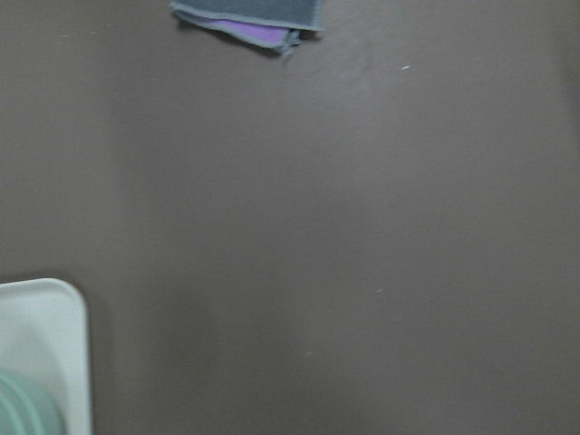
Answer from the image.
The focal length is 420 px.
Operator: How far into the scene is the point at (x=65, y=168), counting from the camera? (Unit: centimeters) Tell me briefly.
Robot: Looking through the camera, the point at (x=65, y=168) is about 37.6 cm away.
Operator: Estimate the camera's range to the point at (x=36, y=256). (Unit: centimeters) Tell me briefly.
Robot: The distance from the camera to the point at (x=36, y=256) is 36.8 cm.
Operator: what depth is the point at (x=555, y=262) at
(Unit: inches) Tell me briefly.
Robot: The camera sees the point at (x=555, y=262) at a depth of 13.3 in.
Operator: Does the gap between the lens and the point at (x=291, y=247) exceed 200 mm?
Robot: Yes
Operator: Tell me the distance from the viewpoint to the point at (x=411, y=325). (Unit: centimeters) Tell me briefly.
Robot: From the lens, the point at (x=411, y=325) is about 33.8 cm away.
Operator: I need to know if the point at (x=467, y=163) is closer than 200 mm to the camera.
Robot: No
